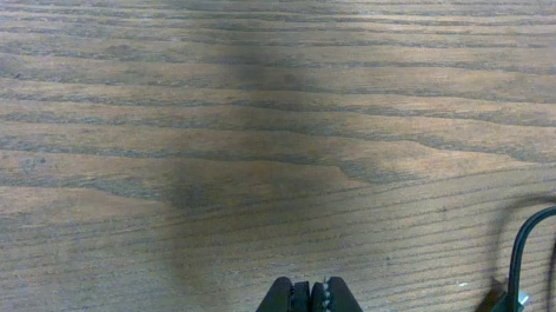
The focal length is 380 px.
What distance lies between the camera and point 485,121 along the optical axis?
0.20m

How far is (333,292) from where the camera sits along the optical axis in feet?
0.26

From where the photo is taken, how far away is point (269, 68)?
0.19 m

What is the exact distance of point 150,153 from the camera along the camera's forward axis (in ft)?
0.57

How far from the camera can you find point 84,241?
16.3 cm

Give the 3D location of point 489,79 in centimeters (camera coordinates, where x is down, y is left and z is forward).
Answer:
(-4.2, -11.7, 20.2)

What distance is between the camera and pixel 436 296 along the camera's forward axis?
0.17 meters

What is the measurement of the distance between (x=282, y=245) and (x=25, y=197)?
0.11 m

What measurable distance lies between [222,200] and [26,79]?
0.334 ft

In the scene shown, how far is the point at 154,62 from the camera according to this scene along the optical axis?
0.19 metres

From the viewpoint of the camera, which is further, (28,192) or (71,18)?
(71,18)

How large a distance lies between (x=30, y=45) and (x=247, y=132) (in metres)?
0.11

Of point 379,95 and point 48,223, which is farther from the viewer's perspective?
point 379,95

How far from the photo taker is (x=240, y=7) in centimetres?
19.9

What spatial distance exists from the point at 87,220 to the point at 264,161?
0.08 meters

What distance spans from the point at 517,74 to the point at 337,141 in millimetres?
115

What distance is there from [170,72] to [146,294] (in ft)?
0.33

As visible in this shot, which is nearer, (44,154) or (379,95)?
(44,154)

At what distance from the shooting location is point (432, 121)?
0.19 metres

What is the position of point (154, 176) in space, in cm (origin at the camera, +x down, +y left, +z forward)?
(0.9, 5.3, 17.2)

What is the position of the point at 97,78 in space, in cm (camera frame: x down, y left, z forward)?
(-3.5, 8.2, 18.2)
